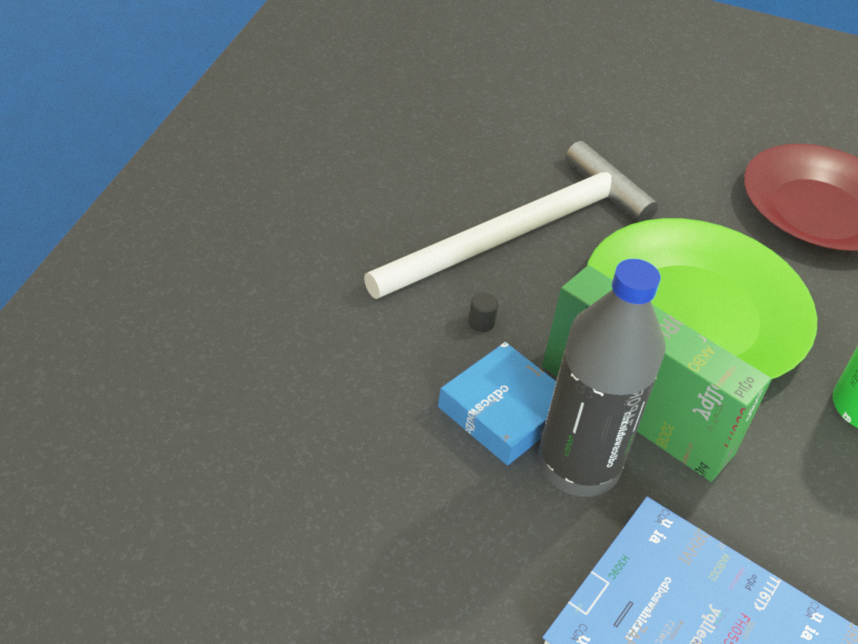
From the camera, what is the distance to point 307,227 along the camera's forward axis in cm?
103.5

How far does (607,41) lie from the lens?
130.3 centimetres

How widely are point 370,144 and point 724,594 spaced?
585 mm

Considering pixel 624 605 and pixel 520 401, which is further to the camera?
pixel 520 401

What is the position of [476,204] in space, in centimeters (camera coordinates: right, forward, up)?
(4.7, 107.9, 11.6)

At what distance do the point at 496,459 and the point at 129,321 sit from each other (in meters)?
0.34

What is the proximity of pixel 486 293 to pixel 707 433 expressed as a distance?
0.750 feet

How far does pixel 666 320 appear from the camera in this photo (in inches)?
33.55

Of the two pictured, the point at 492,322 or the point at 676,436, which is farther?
the point at 492,322

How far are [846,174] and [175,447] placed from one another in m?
0.74

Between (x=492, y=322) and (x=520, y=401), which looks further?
(x=492, y=322)

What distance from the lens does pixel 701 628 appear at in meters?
0.75

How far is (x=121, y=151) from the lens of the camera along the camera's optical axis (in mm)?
2061

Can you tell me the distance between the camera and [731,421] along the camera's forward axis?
818mm

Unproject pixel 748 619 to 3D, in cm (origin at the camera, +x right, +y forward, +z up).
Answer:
(22.3, 76.2, -20.8)

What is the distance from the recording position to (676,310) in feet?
3.26

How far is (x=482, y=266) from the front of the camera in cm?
101.9

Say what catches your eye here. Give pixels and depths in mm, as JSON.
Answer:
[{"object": "hammer", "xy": [520, 221], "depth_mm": 1032}, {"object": "plate", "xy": [721, 288], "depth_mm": 1020}]
